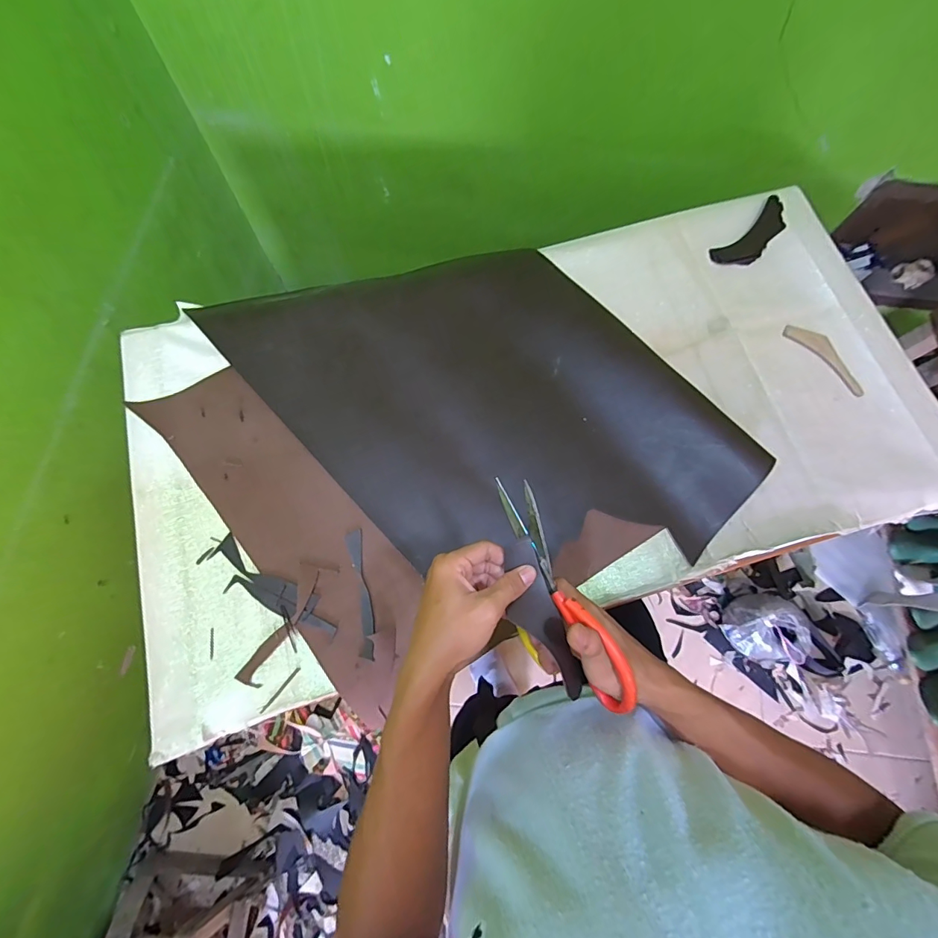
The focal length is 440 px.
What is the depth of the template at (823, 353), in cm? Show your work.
Opposite edges: (785, 326), (863, 391)
True size ≈ 16.6 cm
Apparent size = sqrt((863 - 785)^2 + (391 - 326)^2) = 102 px
Distance from the camera = focal length * true size / apparent size = 440 * 16.6 / 102 = 71.6 cm
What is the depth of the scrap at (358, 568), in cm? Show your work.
Opposite edges: (352, 529), (369, 638)
True size ≈ 14.7 cm
Apparent size = sqrt((369 - 352)^2 + (638 - 529)^2) = 110 px
Distance from the camera = focal length * true size / apparent size = 440 * 14.7 / 110 = 58.8 cm
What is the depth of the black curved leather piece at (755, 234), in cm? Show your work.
Opposite edges: (714, 263), (782, 203)
True size ≈ 16.1 cm
Apparent size = sqrt((782 - 714)^2 + (263 - 203)^2) = 91 px
Distance from the camera = focal length * true size / apparent size = 440 * 16.1 / 91 = 77.8 cm
